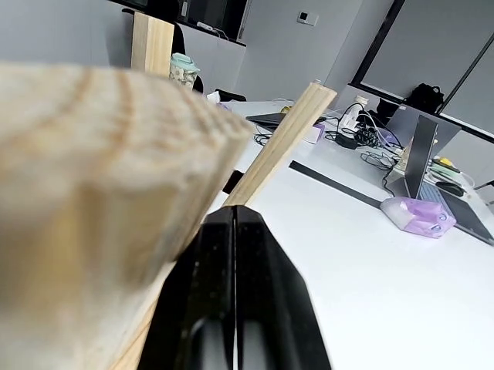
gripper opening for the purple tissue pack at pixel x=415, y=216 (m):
0.080
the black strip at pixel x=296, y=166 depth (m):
0.677
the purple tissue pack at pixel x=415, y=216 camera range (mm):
538
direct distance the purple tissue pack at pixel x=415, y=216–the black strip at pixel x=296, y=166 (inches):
12.2
